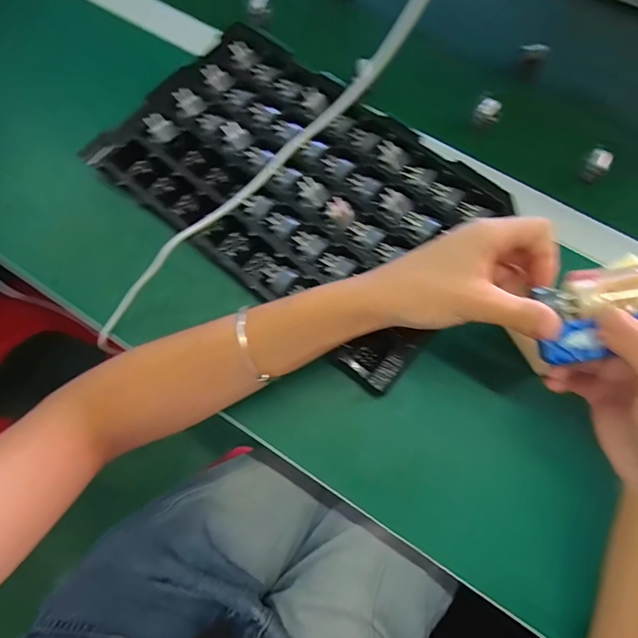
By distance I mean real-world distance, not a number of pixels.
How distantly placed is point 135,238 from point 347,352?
242 mm

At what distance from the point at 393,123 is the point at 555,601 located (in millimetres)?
418

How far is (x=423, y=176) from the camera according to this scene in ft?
1.276

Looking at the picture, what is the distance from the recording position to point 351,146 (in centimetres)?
40.2

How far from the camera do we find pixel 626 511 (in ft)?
0.880

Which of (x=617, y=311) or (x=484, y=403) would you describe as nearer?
(x=617, y=311)

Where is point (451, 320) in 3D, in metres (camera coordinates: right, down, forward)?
(0.086, 0.001, 0.270)

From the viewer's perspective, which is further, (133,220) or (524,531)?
(133,220)

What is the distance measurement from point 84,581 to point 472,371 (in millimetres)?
407

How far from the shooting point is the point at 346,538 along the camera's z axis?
414mm

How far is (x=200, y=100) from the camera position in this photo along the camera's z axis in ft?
1.361

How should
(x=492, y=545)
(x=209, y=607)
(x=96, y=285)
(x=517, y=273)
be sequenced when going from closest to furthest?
(x=517, y=273)
(x=492, y=545)
(x=209, y=607)
(x=96, y=285)

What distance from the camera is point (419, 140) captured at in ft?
1.295

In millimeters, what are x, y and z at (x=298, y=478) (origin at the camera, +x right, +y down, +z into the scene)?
(-23, 181, 475)

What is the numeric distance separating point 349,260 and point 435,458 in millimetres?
189

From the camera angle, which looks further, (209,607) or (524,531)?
(209,607)

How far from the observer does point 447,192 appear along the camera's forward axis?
0.385m

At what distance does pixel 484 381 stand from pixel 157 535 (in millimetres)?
347

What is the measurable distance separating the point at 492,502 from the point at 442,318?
18.3 cm

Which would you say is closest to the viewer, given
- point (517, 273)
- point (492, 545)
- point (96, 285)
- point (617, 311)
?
point (617, 311)

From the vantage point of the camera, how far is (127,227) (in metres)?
0.415

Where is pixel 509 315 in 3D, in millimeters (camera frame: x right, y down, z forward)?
(115, -2, 252)

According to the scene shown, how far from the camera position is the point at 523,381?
341 millimetres
